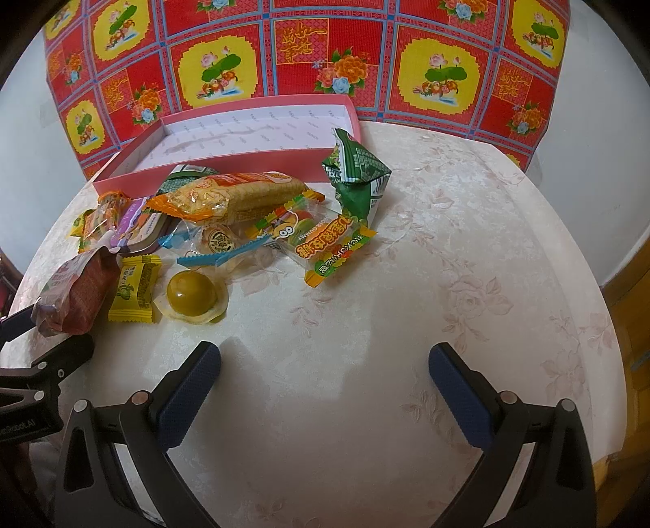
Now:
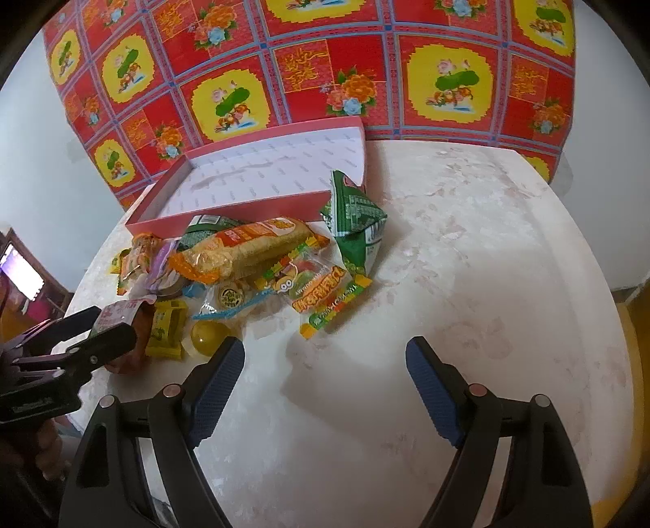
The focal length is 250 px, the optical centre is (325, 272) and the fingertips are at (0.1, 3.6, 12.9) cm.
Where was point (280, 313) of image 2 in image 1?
[273, 267]
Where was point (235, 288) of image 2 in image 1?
[226, 233]
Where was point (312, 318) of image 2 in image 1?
[318, 266]
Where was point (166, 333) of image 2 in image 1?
[136, 290]
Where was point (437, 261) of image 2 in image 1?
[431, 225]
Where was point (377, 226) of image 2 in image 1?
[382, 181]
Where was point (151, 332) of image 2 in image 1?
[116, 289]
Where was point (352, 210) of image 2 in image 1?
[360, 160]
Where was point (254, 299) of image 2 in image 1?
[249, 246]
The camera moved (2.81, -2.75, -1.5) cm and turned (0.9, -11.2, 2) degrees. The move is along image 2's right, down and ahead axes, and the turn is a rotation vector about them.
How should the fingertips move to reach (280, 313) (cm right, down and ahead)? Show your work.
In image 1: (273, 267)
Lens distortion: small
Without the rotation = (273, 267) rotated by (-0.9, 11.2, -2) degrees = (323, 272)
Shift in x = 323 − 280 = 43 px
Pixels from centre = 323 − 325 = -2 px
Depth = (focal length × move right − pixels from centre × move ahead) / shift = (250 × 2.81 − (-2) × (-1.5)) / 43 = (702.5 − 3) / 43 = 699.5 / 43 = 16.3 cm
Right of the camera = (x − centre x) × depth / focal length = (280 − 325) × 16.3 / 250 = -2.9 cm
Down from the camera = (y − centre y) × depth / focal length = (313 − 272) × 16.3 / 250 = 2.7 cm
From the fingertips = (right, down, depth) − fingertips = (-2.9, 2.7, 16.3) − (0.1, 3.6, 12.9) = (-3.0, -0.9, 3.4) cm
Between the fingers? no
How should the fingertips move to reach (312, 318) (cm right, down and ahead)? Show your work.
In image 1: (318, 266)
Lens distortion: small
Without the rotation = (318, 266) rotated by (-0.9, 11.2, -2) degrees = (367, 269)
Shift in x = 367 − 312 = 55 px
Pixels from centre = 367 − 325 = 42 px
Depth = (focal length × move right − pixels from centre × move ahead) / shift = (250 × 2.81 − 42 × (-1.5)) / 55 = (702.5 − (-63)) / 55 = 765.5 / 55 = 13.9 cm
Right of the camera = (x − centre x) × depth / focal length = (312 − 325) × 13.9 / 250 = -0.7 cm
Down from the camera = (y − centre y) × depth / focal length = (318 − 272) × 13.9 / 250 = 2.6 cm
From the fingertips = (right, down, depth) − fingertips = (-0.7, 2.6, 13.9) − (0.1, 3.6, 12.9) = (-0.8, -1.0, 1.0) cm
Between the fingers? maybe
